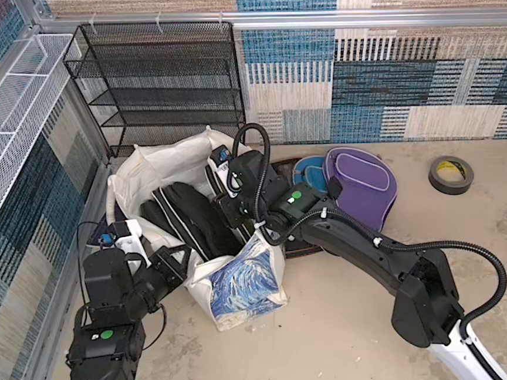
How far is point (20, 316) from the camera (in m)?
0.90
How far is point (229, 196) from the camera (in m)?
0.82
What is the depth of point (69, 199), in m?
1.10
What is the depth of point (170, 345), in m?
0.89
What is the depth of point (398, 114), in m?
1.20
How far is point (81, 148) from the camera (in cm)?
116.8
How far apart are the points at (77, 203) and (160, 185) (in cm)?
32.5
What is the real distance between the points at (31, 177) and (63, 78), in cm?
23.1
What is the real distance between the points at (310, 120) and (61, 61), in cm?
60.6
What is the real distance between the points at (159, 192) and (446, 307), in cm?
60.9
